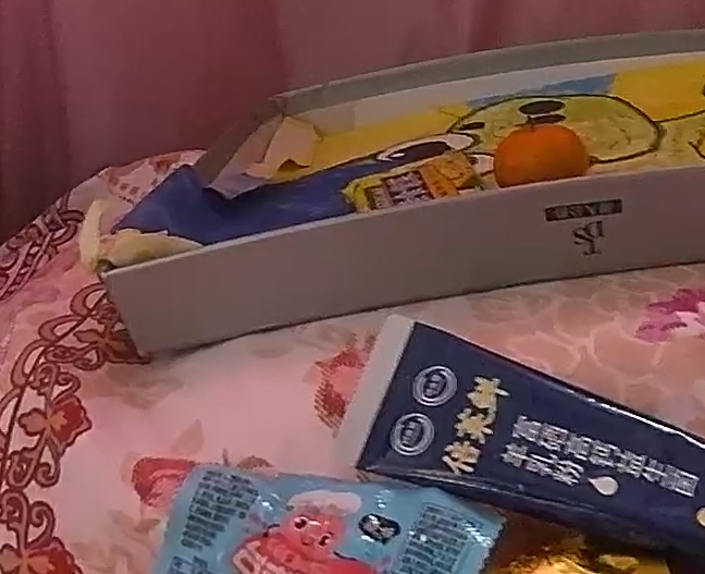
Say whether the spot at pixel (452, 528) is located less than 0.4 m from the camera that shot this. (Y/N)
Y
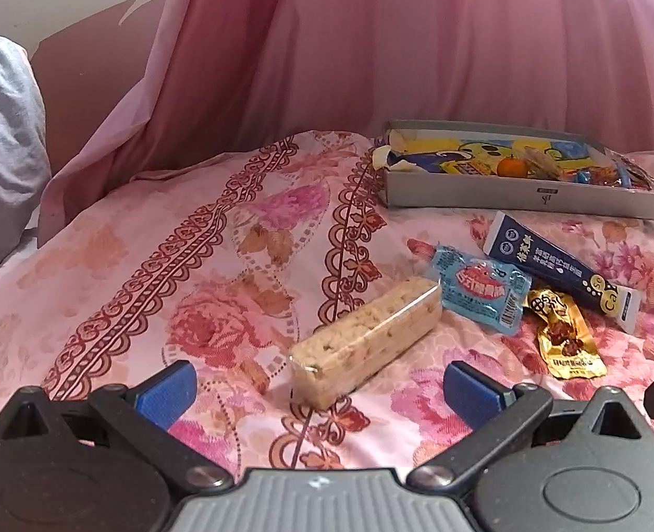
Say whether the spot at pixel (621, 103) is located less than 0.4 m from the camera that shot this. (Y/N)
N
